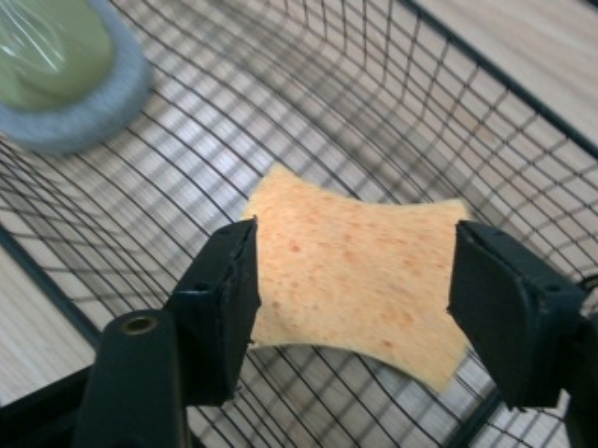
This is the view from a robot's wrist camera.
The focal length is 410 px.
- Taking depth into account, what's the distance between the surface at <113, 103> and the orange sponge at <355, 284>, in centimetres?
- 14 centimetres.
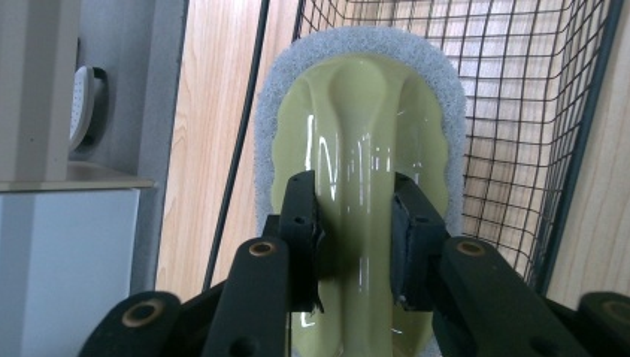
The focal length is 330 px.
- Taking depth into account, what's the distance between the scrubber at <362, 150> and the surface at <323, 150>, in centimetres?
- 1 centimetre.
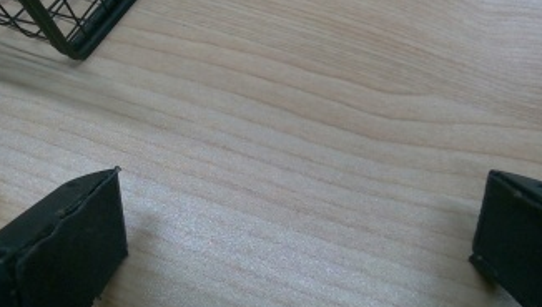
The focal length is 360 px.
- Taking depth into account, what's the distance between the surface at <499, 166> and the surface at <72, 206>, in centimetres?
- 11 centimetres.
